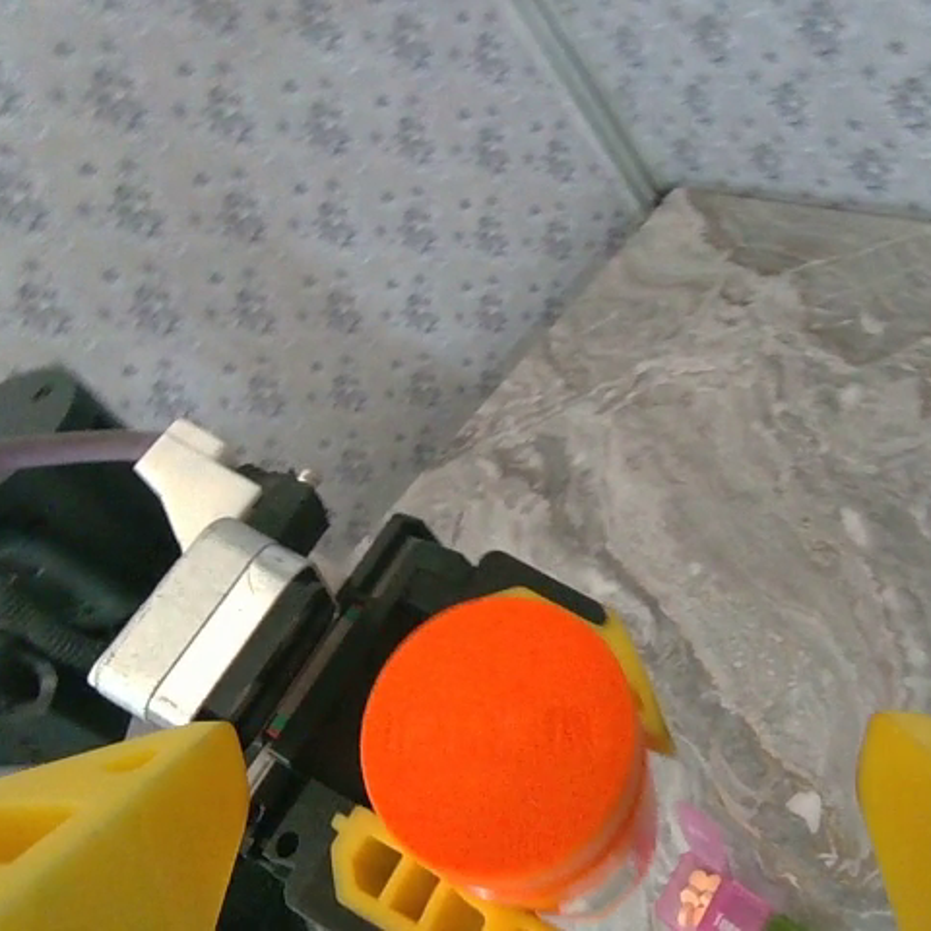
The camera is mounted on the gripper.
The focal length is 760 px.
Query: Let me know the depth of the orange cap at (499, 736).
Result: Approximately 13.0 centimeters.
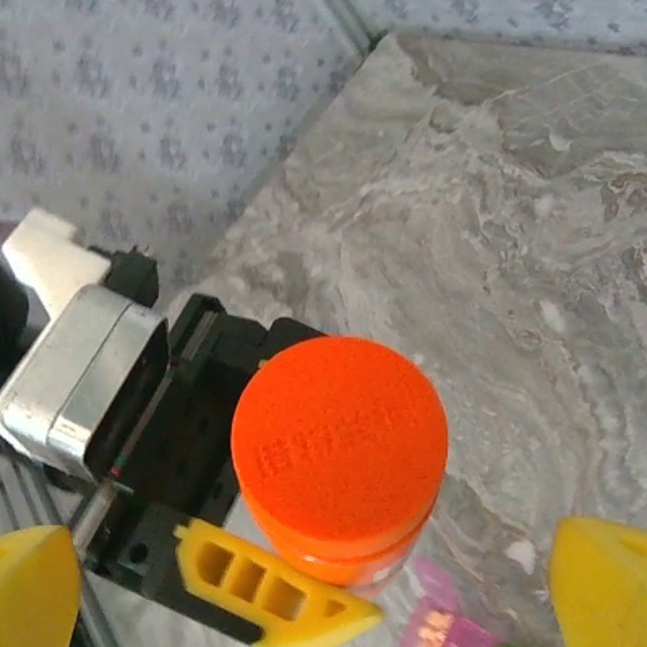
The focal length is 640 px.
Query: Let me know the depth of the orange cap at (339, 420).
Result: Approximately 14.5 centimeters.
